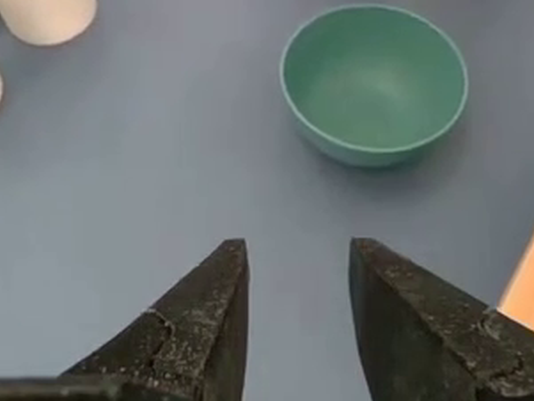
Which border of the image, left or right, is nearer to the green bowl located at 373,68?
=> Right
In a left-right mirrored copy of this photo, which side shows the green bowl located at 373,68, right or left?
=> Left
